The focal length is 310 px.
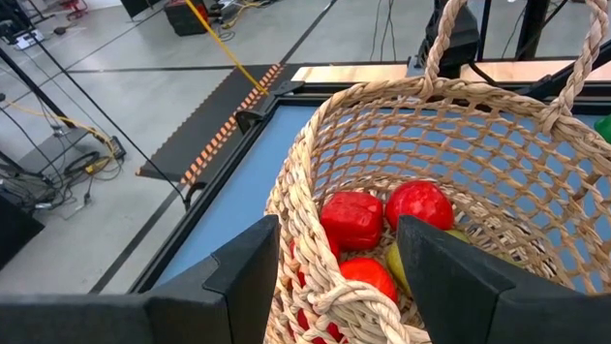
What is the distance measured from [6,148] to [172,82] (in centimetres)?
142.4

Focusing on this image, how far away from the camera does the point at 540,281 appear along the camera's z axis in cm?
6.0

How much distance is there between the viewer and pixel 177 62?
11.311 feet

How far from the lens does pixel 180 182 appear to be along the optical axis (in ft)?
6.407

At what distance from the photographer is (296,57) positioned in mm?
2818

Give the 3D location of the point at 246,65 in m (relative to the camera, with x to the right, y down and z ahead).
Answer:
(-0.558, -1.008, 2.978)

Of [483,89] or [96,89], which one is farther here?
[96,89]

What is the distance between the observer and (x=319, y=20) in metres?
3.347

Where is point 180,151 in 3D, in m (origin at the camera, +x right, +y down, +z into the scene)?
(-0.872, -0.142, 2.195)

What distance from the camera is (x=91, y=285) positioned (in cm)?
160.0

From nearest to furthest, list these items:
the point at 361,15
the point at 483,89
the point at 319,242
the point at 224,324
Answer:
the point at 224,324 < the point at 319,242 < the point at 483,89 < the point at 361,15

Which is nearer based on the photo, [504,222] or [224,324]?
[224,324]

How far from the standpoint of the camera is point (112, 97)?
321.5 cm

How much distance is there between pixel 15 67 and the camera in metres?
2.416

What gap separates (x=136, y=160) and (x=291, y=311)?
8.095ft

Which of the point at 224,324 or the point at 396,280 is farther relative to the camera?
the point at 396,280

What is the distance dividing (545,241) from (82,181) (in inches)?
108.12

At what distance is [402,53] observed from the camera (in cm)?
243.8

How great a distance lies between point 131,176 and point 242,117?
1.827 m

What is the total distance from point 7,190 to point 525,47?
297.9 cm

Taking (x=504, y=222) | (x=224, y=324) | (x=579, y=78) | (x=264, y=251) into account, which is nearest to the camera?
(x=224, y=324)

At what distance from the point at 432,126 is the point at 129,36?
540.0 cm

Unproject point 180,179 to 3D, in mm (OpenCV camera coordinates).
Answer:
(-784, 49, 1973)
